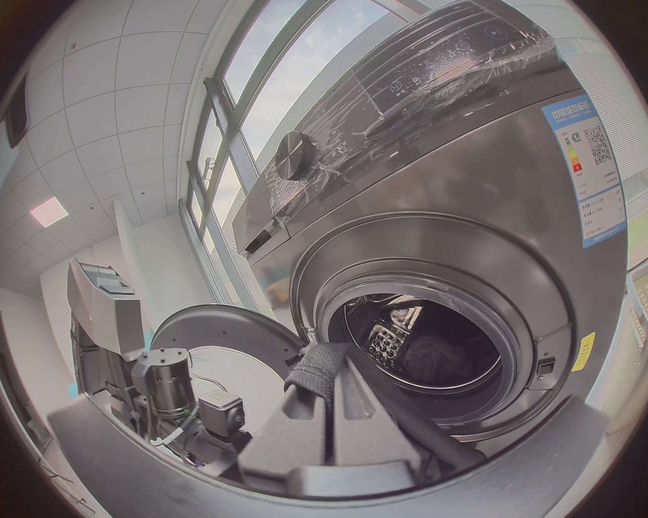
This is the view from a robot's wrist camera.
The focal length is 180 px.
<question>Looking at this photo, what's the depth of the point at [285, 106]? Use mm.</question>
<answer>Close to 932 mm.</answer>
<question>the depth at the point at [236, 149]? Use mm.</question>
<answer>Approximately 1291 mm.</answer>
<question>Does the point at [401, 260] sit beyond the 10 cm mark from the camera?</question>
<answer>yes</answer>
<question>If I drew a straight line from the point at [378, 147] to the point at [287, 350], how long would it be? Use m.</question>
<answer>0.365 m or so.</answer>
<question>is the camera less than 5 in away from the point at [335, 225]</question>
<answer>no</answer>
